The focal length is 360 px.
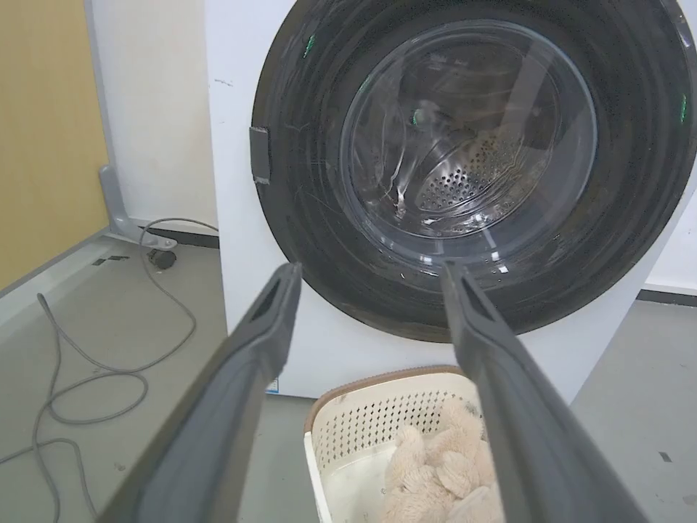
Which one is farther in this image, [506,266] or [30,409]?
[30,409]

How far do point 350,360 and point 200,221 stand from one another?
773 mm

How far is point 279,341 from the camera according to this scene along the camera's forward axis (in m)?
0.088

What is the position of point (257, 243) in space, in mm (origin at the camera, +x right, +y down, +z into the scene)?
(-130, -25, 520)

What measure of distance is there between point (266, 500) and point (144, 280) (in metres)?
0.716

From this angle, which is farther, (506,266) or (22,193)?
(22,193)

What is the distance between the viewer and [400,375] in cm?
58.2

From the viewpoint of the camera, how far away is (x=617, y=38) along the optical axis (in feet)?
1.055

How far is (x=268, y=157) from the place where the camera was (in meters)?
0.415

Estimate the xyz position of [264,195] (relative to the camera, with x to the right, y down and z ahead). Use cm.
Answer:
(-10.3, -8.1, 44.4)

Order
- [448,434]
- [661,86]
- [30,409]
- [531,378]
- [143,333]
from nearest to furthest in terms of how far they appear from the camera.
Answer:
[531,378]
[661,86]
[448,434]
[30,409]
[143,333]

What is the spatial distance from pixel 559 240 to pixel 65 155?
3.643 feet

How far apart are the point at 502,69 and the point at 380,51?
148 millimetres

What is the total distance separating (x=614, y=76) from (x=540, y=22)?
103mm

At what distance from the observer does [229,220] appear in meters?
0.503

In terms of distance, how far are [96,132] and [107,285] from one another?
413 millimetres

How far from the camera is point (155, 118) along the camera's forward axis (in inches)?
39.73

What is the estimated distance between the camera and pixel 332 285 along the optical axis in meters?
0.496

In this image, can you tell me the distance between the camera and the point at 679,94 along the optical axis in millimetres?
324

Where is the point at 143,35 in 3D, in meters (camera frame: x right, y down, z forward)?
(-0.521, -0.574, 0.904)

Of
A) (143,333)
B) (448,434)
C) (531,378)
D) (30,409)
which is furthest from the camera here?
(143,333)

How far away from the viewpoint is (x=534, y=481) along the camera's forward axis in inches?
1.93

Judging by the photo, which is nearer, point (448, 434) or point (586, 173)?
point (586, 173)
